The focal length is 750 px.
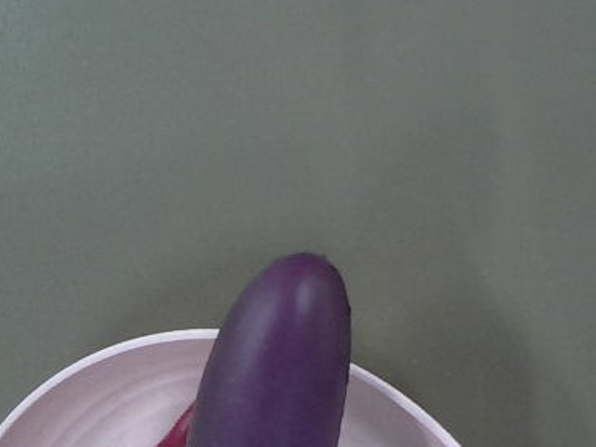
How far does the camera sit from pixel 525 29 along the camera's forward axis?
26.3 centimetres

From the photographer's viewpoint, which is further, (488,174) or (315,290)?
(488,174)

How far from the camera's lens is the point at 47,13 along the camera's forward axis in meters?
0.305

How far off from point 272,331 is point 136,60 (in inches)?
5.45

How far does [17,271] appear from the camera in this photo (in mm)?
314

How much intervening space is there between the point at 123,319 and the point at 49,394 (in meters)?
0.040

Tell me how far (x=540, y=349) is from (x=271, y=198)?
0.370 feet

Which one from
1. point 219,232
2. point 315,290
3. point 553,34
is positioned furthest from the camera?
point 219,232

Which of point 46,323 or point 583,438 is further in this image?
point 46,323

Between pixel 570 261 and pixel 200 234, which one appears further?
pixel 200 234

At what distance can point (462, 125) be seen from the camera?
270 mm

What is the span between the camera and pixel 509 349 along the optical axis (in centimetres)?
27.1

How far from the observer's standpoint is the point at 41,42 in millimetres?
306

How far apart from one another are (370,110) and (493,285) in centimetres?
7.8

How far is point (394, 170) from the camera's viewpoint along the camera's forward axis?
0.276 meters

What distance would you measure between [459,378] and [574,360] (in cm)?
4.1

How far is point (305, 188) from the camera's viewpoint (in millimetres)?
284

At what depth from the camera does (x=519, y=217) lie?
26.7 cm

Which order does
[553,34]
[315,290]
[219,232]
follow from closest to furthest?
[315,290], [553,34], [219,232]

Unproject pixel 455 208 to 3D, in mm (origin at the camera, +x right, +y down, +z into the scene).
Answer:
(57, -6, 272)

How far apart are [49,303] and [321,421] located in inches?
5.78

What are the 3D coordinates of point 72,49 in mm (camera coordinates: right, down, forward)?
(-91, -70, 303)

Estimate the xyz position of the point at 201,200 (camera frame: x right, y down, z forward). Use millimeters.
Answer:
(-38, -9, 294)
